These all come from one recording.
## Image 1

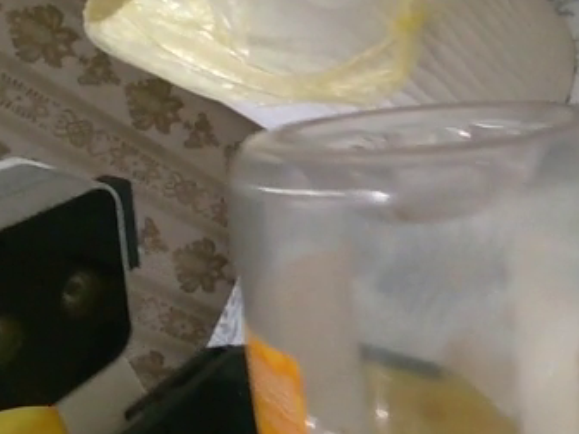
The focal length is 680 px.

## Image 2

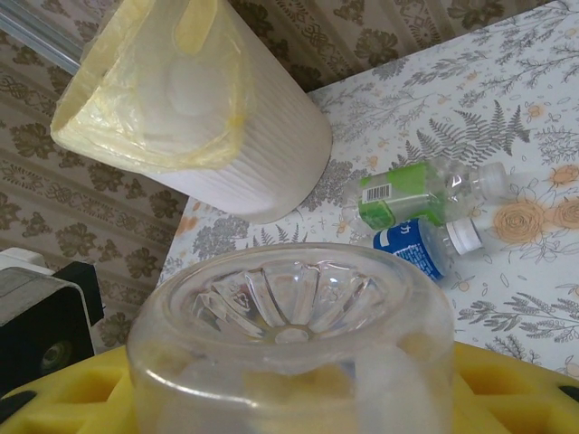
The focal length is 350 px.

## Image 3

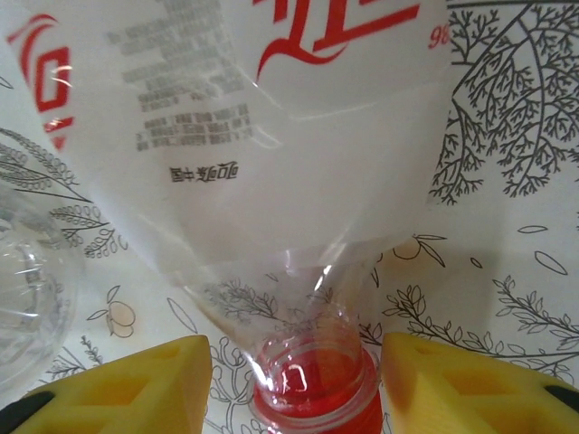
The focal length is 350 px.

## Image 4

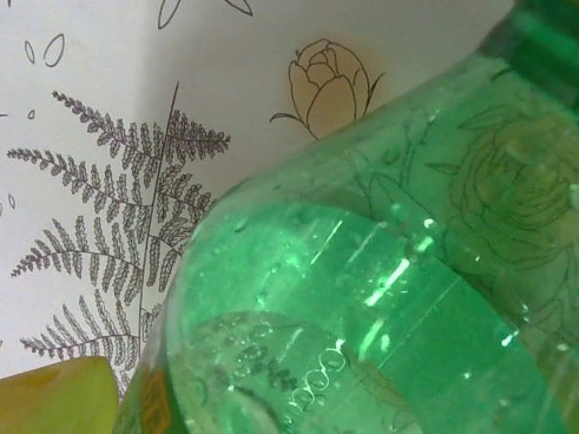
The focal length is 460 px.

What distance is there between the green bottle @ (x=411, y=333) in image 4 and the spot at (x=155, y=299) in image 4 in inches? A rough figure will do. approximately 3 inches
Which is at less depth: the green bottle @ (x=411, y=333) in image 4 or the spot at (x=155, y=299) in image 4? the green bottle @ (x=411, y=333) in image 4
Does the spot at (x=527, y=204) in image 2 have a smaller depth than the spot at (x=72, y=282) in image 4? no
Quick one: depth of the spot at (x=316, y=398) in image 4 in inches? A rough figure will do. approximately 3 inches
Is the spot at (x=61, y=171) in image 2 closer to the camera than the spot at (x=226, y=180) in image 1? yes
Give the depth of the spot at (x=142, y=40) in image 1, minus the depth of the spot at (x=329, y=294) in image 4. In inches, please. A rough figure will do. 13 inches
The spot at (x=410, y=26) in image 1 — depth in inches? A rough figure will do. approximately 15 inches
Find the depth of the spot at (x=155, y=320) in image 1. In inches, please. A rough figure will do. approximately 32 inches
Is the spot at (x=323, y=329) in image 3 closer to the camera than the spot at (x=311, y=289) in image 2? yes
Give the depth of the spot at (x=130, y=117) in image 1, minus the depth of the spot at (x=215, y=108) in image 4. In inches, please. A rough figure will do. 27 inches
